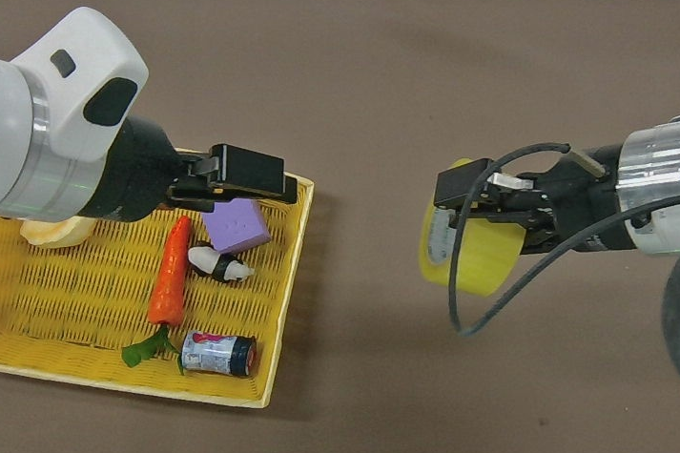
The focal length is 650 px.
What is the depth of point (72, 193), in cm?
38.8
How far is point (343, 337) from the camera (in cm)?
85.8
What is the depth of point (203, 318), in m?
0.85
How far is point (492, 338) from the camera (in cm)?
86.1
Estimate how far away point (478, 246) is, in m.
0.53
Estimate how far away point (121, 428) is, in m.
0.83
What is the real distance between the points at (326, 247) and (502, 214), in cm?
43.0
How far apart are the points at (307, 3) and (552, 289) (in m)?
0.53
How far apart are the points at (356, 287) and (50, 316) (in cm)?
39.8
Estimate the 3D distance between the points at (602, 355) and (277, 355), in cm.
41.9
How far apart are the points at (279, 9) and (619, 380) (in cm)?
69.2
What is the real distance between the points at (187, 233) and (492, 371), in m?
0.44
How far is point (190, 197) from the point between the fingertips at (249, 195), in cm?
9.0
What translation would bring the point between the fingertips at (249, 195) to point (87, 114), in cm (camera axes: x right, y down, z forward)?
-3.8, -3.4, -19.7
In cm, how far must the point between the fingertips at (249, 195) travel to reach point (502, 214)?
22.4
